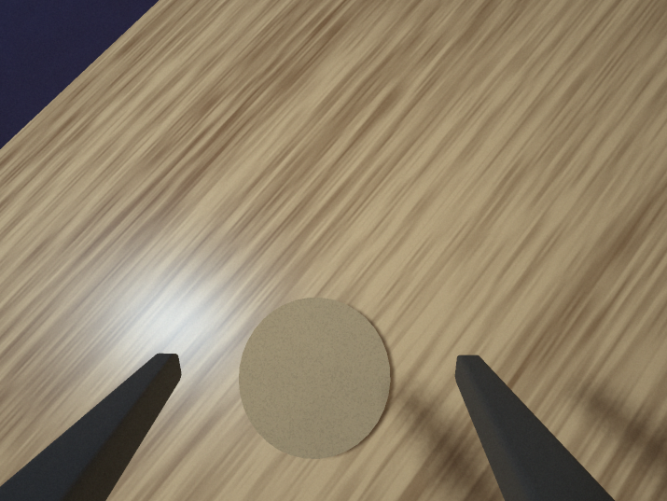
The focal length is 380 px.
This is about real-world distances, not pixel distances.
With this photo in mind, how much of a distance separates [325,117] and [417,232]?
0.12m

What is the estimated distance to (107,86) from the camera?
12.84 inches

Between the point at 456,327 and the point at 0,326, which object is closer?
the point at 456,327

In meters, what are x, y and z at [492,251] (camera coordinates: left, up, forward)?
(-0.104, -0.001, 0.249)

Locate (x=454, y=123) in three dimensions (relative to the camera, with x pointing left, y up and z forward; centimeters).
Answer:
(-8.9, 9.3, 27.8)

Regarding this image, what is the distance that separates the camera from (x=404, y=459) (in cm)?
22.1

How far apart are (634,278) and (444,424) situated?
0.15m

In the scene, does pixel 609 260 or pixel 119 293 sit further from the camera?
pixel 119 293

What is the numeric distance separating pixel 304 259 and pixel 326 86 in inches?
5.62

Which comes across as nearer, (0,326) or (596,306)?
(596,306)

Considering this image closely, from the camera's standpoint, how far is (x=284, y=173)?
0.28m

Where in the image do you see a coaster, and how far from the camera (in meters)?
(314,378), 0.235 meters

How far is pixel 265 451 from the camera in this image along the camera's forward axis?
0.23 metres

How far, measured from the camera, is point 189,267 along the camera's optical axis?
27.0cm

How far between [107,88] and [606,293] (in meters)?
0.41

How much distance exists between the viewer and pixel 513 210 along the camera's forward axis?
0.26 metres

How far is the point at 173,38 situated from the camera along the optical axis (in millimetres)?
333

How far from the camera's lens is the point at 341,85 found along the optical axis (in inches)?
11.76
